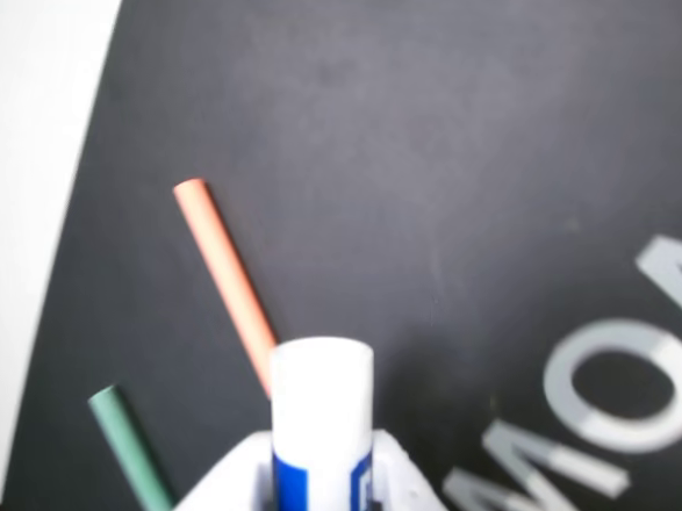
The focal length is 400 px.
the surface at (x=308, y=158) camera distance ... 0.12 m.
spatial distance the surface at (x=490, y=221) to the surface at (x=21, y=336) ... 0.21 m.
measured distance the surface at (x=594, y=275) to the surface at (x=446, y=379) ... 0.05 m.
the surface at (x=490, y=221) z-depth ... 0.11 m.
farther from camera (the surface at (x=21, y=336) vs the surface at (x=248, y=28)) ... The surface at (x=21, y=336).
